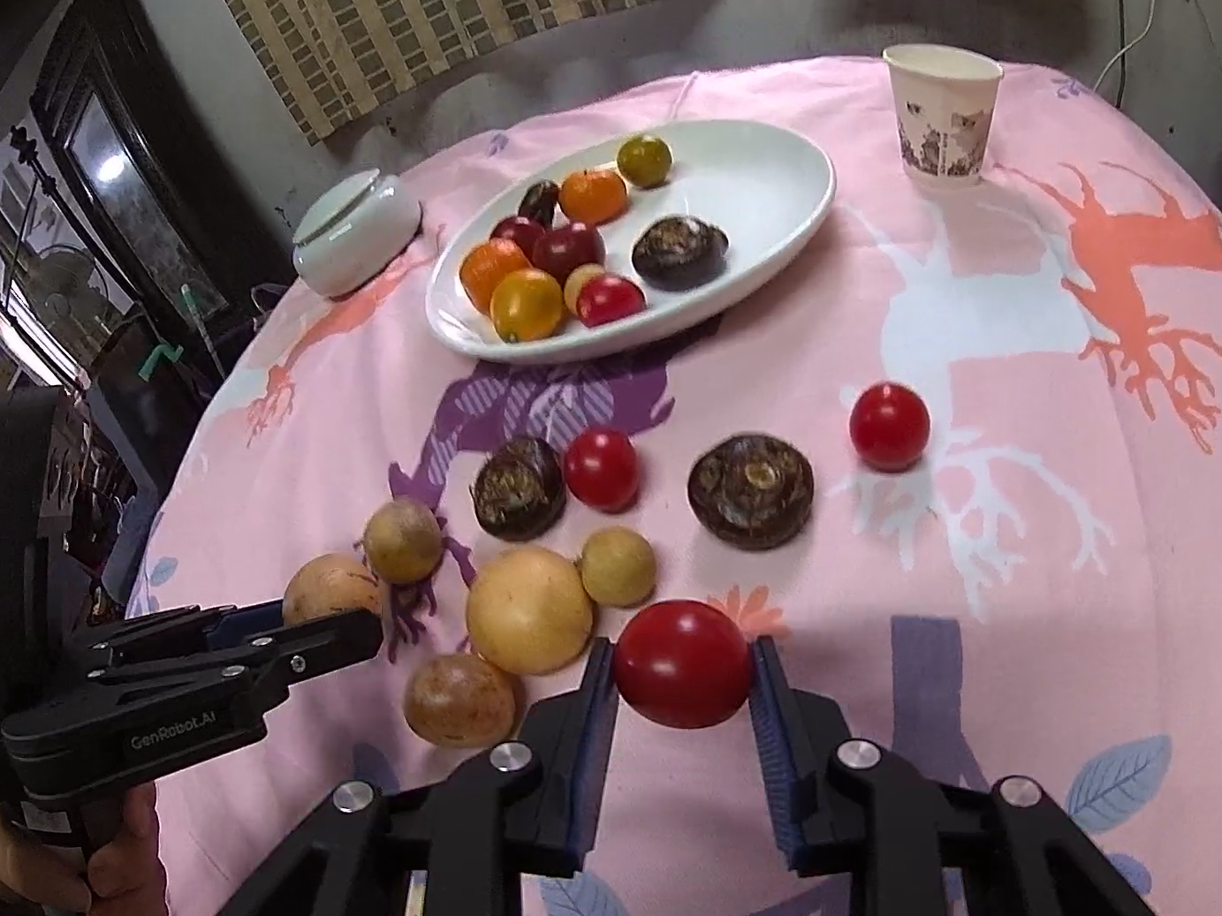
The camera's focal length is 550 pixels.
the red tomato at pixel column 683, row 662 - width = 0.03 m
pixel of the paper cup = column 944, row 119
